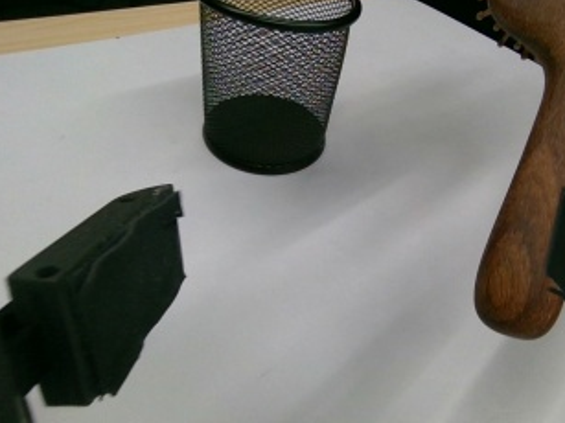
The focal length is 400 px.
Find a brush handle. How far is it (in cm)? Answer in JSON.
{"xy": [518, 302], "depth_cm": 13.2}
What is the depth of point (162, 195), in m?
0.085
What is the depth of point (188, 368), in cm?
16.5
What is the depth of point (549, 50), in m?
0.152
